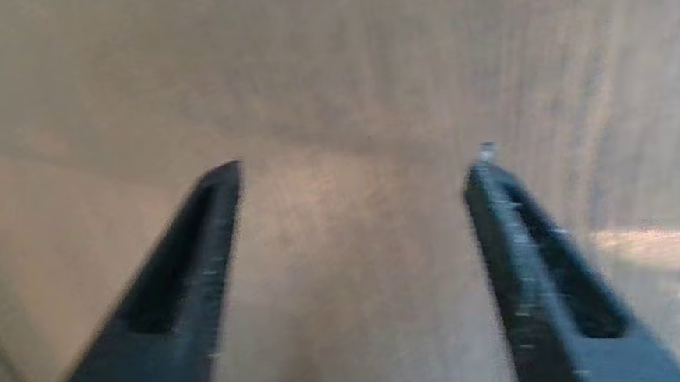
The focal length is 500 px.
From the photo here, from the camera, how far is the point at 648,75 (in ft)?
0.580

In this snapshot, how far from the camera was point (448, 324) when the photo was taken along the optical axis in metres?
0.281

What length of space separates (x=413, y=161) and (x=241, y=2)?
4.15 inches

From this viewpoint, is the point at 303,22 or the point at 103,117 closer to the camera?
the point at 303,22

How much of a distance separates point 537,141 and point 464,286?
0.091m

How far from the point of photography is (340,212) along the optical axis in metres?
0.269

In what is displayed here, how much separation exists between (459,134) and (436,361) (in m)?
0.153

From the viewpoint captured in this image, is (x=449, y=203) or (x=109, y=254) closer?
(x=449, y=203)

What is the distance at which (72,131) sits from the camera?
0.326 m

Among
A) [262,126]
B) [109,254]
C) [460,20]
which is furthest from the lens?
[109,254]

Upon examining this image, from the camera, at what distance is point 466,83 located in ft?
0.668

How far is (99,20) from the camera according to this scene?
10.35 inches

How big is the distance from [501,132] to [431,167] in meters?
0.036

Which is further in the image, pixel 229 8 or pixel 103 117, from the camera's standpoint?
pixel 103 117

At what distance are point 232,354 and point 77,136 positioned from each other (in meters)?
0.204

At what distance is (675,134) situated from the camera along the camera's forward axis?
0.184 m

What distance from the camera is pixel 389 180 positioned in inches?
9.64

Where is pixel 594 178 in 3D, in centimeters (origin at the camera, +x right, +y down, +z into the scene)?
(10.1, -0.5, 20.4)

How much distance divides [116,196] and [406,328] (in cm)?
21.7

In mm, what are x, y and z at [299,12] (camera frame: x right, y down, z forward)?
(-18, -76, 215)

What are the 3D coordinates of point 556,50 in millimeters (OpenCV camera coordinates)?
(78, -50, 184)

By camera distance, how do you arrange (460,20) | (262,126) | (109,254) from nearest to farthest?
(460,20) < (262,126) < (109,254)

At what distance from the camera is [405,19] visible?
0.200m
